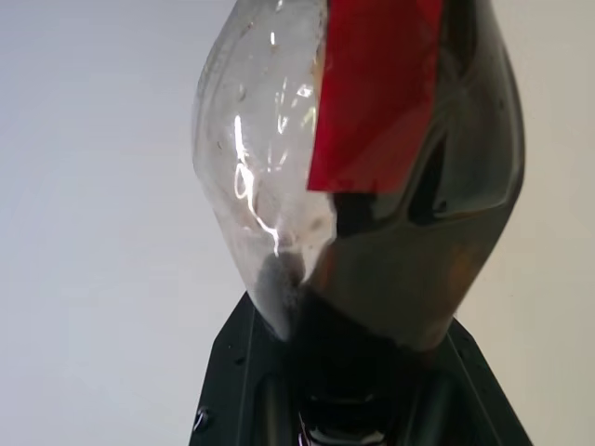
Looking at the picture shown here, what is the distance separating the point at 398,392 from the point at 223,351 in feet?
0.11

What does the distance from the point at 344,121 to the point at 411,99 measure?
0.061 feet

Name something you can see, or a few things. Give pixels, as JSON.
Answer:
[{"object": "bottle", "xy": [371, 187]}]

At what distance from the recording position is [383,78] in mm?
61

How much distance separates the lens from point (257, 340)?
0.224 ft

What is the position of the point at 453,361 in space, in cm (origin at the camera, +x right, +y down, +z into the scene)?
(2.9, 2.5, 6.8)

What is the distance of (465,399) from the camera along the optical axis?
0.06 m

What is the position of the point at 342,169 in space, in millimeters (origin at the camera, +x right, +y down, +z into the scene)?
(9, -11, 69)

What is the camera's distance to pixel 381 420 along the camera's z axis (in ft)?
0.23

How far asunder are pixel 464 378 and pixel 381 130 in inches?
1.89

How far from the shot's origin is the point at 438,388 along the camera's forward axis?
6.5cm

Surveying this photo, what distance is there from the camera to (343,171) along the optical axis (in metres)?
0.07

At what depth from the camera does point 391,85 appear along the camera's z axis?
2.61 inches

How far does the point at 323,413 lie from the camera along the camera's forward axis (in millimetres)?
67
